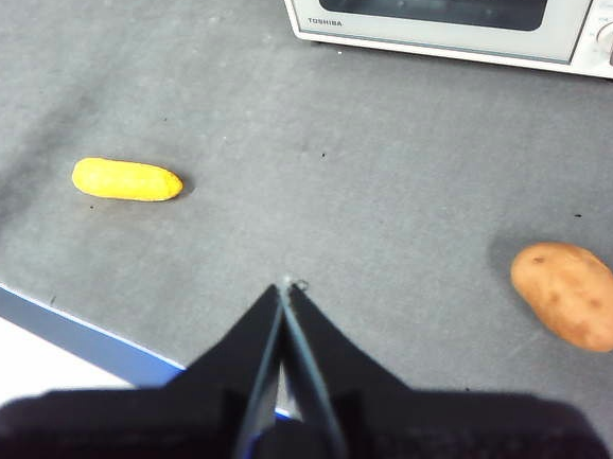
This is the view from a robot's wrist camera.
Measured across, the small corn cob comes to 1.7 inches.
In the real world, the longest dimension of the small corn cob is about 5.1 inches.
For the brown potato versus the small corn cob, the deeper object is the small corn cob.
